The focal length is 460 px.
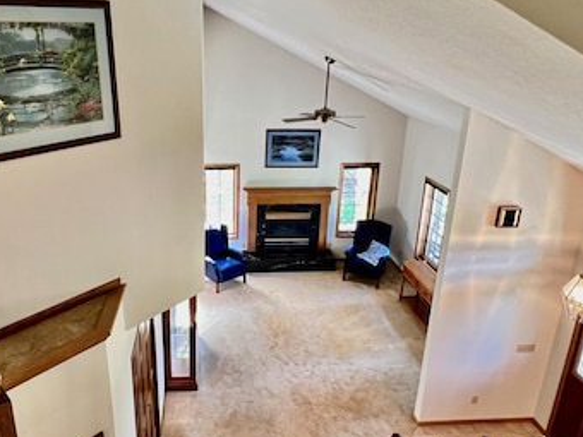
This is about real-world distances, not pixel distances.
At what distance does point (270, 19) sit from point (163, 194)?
2482 mm

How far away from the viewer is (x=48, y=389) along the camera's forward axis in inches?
86.6

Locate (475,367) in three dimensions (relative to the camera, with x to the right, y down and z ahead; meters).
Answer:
(1.86, 1.53, 5.29)

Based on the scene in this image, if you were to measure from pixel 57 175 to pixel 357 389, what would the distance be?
14.8ft

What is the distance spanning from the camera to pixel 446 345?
16.7ft

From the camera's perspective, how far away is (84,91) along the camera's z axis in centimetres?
226

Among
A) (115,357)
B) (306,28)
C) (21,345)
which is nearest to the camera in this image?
(21,345)

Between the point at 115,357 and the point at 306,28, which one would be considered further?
the point at 306,28

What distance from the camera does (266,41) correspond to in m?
7.13

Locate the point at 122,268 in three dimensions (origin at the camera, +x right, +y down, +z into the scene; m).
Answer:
(-1.09, 0.31, 2.84)

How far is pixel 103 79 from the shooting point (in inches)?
92.0

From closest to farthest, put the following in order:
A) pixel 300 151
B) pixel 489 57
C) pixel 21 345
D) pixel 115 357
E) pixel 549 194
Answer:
pixel 489 57 → pixel 21 345 → pixel 115 357 → pixel 549 194 → pixel 300 151

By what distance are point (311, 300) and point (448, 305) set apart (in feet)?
9.02

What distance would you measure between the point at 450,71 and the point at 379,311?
543 cm

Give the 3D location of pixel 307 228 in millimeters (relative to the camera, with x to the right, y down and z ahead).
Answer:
(215, 151, 8303)

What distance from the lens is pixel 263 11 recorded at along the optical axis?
13.5ft

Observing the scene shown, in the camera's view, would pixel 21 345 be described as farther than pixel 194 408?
No

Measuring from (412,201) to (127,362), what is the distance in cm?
593

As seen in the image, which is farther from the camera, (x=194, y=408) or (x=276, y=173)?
(x=276, y=173)

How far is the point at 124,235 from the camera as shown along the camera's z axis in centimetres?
276

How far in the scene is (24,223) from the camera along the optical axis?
2.20 metres

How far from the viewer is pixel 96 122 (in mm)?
2377

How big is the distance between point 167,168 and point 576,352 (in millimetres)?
4584
